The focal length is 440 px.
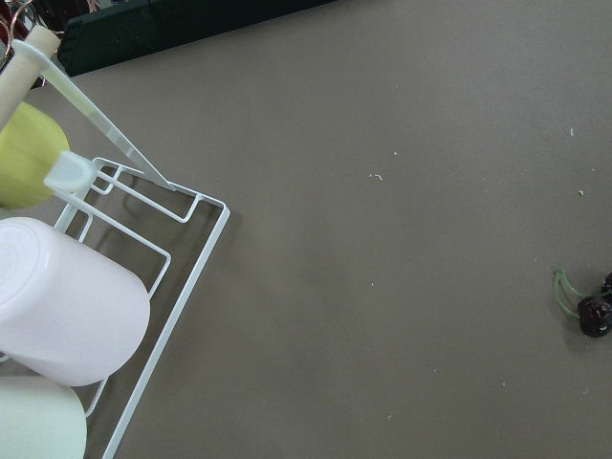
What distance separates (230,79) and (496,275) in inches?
11.41

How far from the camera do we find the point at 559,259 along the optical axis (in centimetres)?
33.9

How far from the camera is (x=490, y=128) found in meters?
0.379

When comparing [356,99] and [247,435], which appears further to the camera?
[356,99]

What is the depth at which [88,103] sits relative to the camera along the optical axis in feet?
0.862

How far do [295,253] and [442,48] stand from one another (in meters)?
0.235

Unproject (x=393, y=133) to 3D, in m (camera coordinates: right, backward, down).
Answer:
(0.075, -0.385, -0.085)

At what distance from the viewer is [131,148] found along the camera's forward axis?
0.315m

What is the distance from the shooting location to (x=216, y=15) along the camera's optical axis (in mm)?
419

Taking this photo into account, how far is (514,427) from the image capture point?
30.5 cm

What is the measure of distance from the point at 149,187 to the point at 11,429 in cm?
22.4

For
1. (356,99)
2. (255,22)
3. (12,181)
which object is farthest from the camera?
(255,22)

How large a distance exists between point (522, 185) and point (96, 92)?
0.395m

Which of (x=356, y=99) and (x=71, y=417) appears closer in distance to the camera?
(x=71, y=417)

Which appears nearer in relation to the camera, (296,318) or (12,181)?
(12,181)

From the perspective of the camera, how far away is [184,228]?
0.373 meters

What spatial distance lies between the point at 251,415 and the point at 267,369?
34 mm

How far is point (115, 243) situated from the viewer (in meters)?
0.374

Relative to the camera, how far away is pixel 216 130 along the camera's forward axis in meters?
0.402

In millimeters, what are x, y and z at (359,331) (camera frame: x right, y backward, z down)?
(40, -335, 75)

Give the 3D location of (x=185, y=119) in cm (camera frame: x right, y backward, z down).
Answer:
(-11.1, -40.8, -10.4)

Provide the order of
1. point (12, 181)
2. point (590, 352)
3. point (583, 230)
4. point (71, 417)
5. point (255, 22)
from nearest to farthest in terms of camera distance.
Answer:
point (71, 417) → point (12, 181) → point (590, 352) → point (583, 230) → point (255, 22)

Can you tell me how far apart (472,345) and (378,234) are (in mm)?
108
